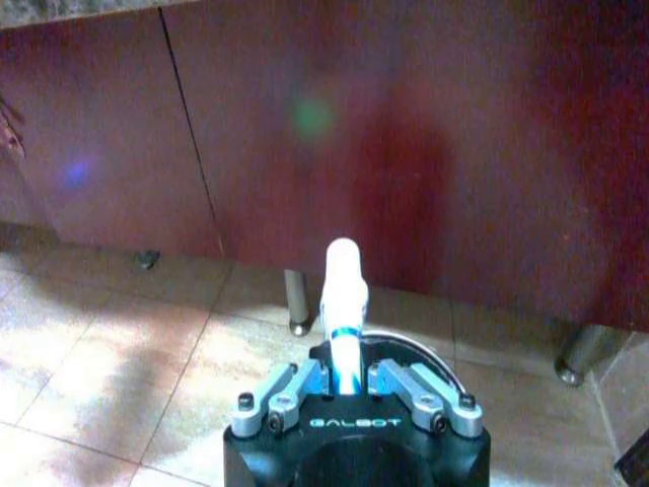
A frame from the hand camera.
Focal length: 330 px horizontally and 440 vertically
Are the camera and the spot at pixel (289, 204) separated by more than 350 mm? True or false? True.
depth of the spot at pixel (366, 37)
Measure in mm. Digits only. 405
what's the real distance the spot at pixel (272, 174) to the spot at pixel (249, 278)
Measure in mm. Digits only. 403
Depth order question: does the spot at pixel (526, 127) come after the spot at pixel (562, 409) going away from the camera? True or false? False.
At what distance from the camera does the spot at pixel (172, 175) appear? Measure in mm. Digits only. 583
